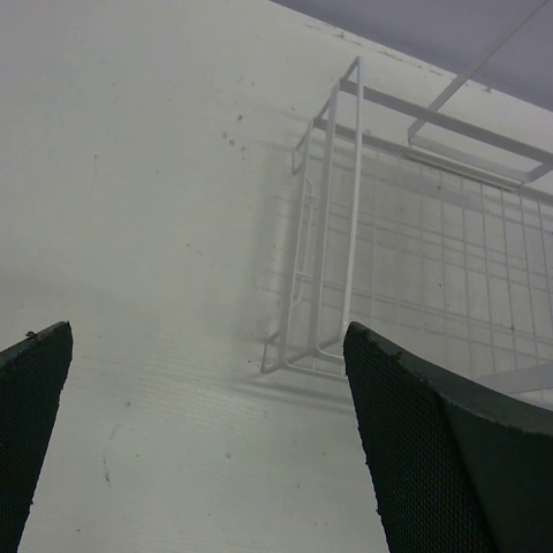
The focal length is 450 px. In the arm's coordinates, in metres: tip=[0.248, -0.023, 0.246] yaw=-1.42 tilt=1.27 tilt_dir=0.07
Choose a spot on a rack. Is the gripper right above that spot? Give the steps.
Rack: pixel (451, 266)
Where the gripper would land: (138, 427)
Gap right in the picture ≈ 0.333 m
Gap up in the picture ≈ 0.178 m
Picture right, in the arm's axes = (cos(yaw), sin(yaw)) = (cos(-1.42), sin(-1.42)) = (0.150, -0.989)
Picture up, in the arm's axes = (-sin(yaw), cos(yaw)) = (0.989, 0.150)
Move = gap right × picture right + gap up × picture up = 0.333 × (0.150, -0.989) + 0.178 × (0.989, 0.150) = (0.226, -0.303) m
Target = tip + move = (0.248, -0.023) + (0.226, -0.303) = (0.474, -0.326) m
Length of the move = √(0.226² + (-0.303)²) = 0.378 m
Lined up (within 0.02 m)? 0.378 ≥ 0.02, so no
